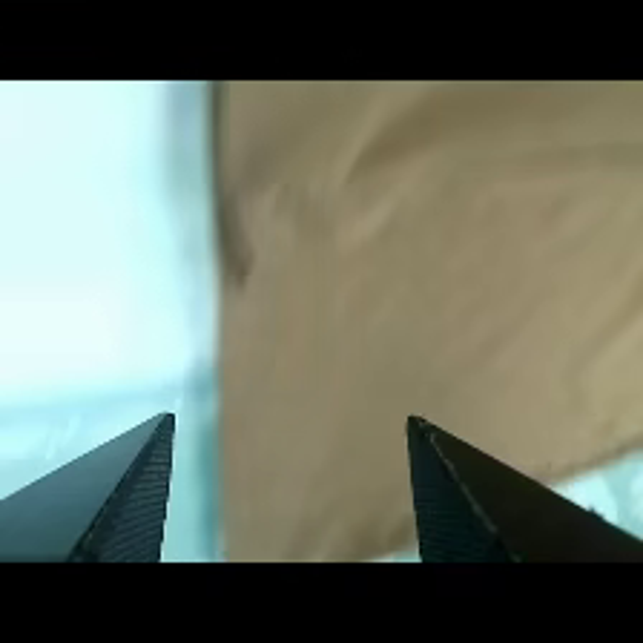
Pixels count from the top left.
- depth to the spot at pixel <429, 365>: 29.2 cm
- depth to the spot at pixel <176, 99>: 18.4 cm
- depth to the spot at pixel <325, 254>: 23.5 cm
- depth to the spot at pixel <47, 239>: 18.7 cm
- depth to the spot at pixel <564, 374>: 34.4 cm
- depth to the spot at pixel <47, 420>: 21.7 cm
